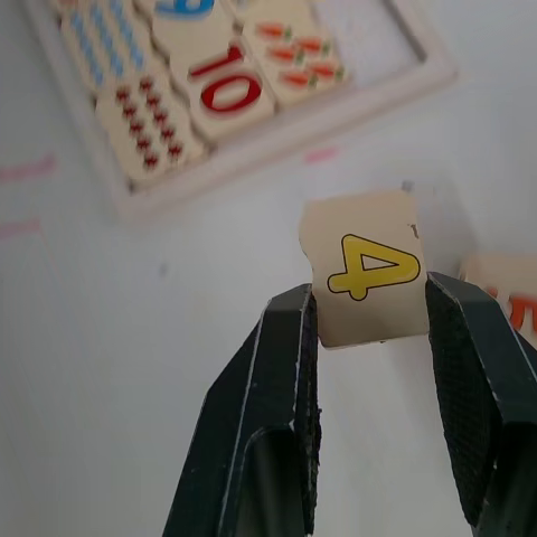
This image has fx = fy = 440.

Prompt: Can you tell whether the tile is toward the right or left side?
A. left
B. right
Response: A.

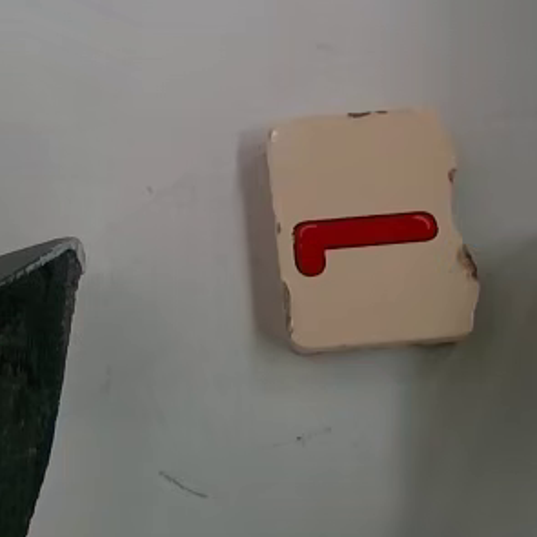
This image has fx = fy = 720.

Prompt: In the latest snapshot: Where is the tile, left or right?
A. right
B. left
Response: A.

